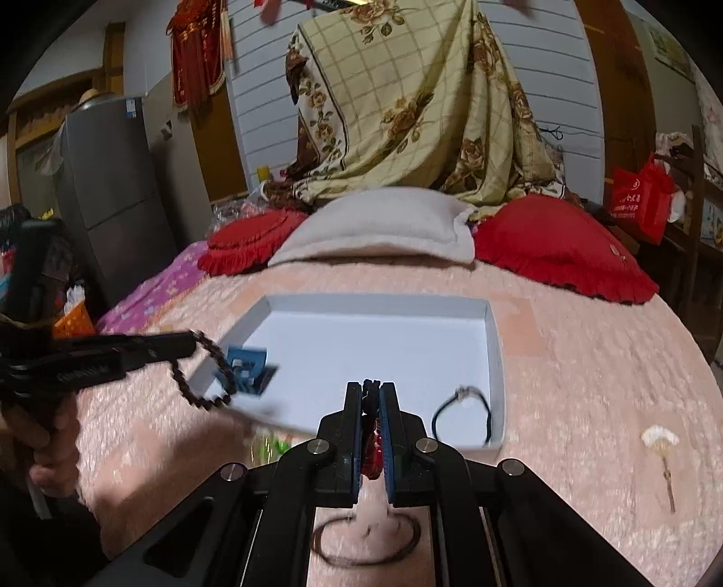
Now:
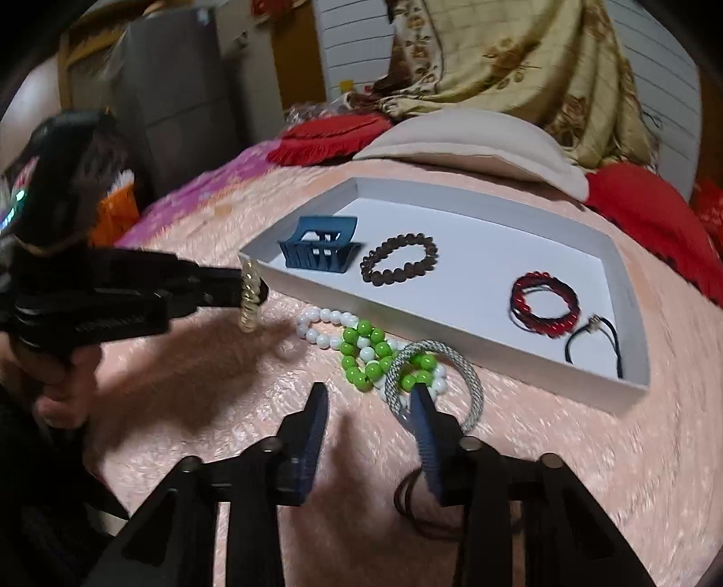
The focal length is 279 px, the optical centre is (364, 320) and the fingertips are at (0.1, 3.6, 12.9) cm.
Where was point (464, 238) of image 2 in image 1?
[356, 339]
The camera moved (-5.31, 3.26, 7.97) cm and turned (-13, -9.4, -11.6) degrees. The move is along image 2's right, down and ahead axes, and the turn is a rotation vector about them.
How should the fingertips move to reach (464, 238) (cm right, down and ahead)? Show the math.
Same point in image 1: (356, 339)
Lens distortion: too large to triangulate
Depth by eye ~ 26.2 cm
Right of the camera ~ 10.2 cm
Down from the camera ~ -8.4 cm
Offset = (right, down, depth) - fingertips = (10.2, -8.4, 26.2) - (0.1, 3.6, 12.9) = (10.1, -12.0, 13.3) cm
If I closed now, would that point be between the fingertips? no
